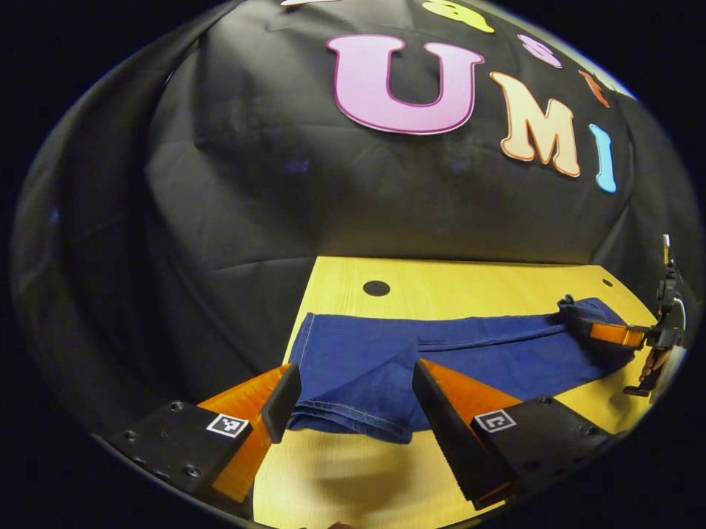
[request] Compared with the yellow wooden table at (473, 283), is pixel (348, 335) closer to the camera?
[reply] yes
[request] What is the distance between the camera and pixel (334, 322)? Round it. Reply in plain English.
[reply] Pixel (334, 322) is at a depth of 0.37 m.
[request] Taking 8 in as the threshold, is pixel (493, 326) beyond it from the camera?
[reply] yes
